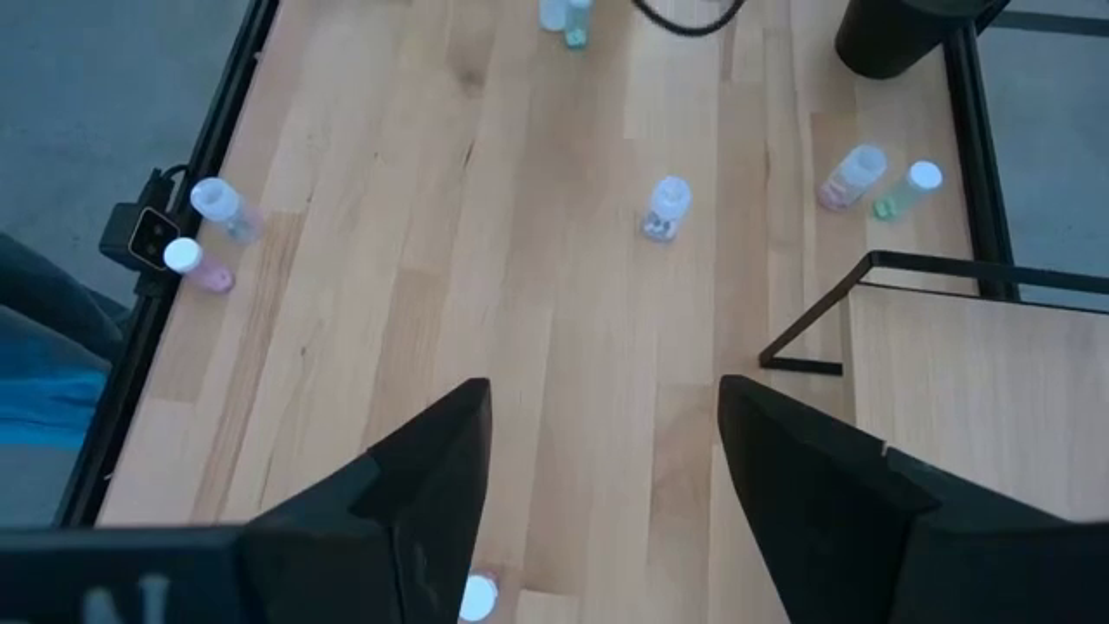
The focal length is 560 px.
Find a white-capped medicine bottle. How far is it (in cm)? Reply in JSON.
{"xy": [860, 170], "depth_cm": 48.0}
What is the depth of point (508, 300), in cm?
49.3
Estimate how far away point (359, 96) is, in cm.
56.0
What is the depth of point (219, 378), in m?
0.465
